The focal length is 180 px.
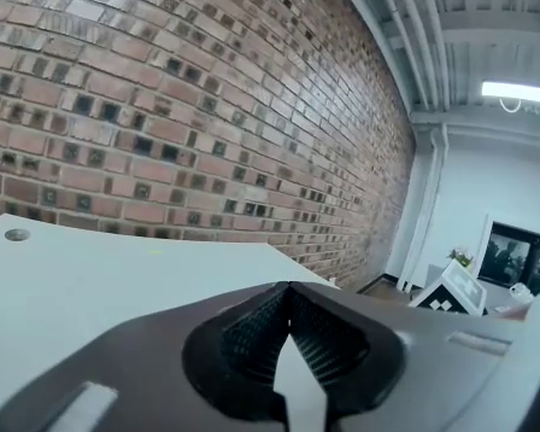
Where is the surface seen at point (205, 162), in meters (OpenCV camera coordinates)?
(-0.205, -0.165, 0.547)

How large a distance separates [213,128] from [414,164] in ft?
10.43

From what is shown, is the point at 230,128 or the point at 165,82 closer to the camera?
the point at 165,82

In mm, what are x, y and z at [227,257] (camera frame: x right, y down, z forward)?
(-116, 113, 493)

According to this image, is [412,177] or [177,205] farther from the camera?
[412,177]

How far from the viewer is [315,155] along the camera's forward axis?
846 mm

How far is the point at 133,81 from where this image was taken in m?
0.35

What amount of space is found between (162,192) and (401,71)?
8.215ft

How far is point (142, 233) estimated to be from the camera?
1.616ft

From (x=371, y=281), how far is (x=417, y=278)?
75.5cm

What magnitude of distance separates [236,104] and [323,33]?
2.229ft

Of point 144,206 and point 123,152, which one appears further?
point 144,206

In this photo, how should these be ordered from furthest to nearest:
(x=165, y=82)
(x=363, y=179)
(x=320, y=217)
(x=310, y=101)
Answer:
(x=363, y=179) > (x=320, y=217) > (x=310, y=101) > (x=165, y=82)

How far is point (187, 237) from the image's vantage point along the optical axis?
58.3 cm

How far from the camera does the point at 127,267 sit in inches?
11.96

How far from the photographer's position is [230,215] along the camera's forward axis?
26.01 inches

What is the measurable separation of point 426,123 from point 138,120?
2998 millimetres

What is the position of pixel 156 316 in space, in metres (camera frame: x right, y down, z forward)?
(-0.045, 0.040, 0.064)

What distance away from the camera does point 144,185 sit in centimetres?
45.9

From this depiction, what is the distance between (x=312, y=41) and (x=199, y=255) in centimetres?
100.4

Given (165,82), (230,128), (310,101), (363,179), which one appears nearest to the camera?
(165,82)

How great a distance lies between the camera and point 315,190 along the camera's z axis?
91.6 cm

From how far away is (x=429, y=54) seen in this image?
0.87m
